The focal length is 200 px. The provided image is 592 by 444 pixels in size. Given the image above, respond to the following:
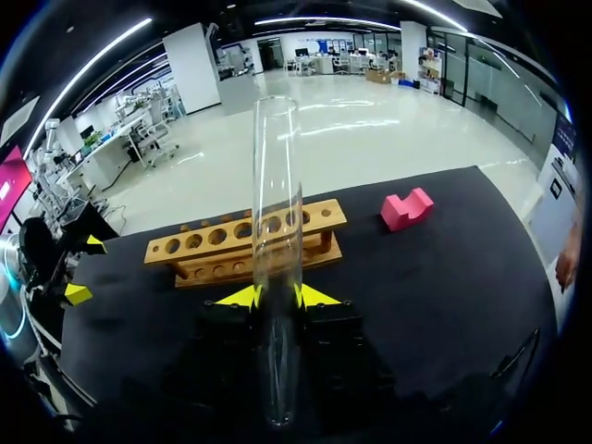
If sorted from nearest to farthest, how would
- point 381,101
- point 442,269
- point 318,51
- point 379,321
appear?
point 379,321
point 442,269
point 381,101
point 318,51

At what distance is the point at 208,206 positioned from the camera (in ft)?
5.283

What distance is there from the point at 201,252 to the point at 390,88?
578.0 cm

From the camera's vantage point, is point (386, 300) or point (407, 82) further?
point (407, 82)

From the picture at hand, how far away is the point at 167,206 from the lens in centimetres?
170.3

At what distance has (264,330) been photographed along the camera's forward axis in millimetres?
82

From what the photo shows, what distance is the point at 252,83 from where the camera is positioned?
2.939 meters

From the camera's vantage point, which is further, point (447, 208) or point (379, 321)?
point (447, 208)

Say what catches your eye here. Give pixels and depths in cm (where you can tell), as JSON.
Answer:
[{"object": "rack", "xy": [245, 242], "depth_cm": 19.0}, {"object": "pink block", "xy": [407, 208], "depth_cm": 24.7}, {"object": "clear glass test tube", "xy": [278, 260]}]

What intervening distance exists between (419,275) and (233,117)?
12.374ft

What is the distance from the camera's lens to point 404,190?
32.3 cm

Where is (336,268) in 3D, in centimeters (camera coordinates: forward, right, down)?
(24.3, 6.8, 6.9)

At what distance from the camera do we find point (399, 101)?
307.6cm

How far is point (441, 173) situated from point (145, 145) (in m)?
3.221

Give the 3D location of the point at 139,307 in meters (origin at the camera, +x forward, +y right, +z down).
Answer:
(0.225, -0.234, 0.149)

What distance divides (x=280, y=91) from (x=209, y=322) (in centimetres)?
486.5

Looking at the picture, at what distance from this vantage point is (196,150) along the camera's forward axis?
2.482 meters

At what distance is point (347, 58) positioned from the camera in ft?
14.743
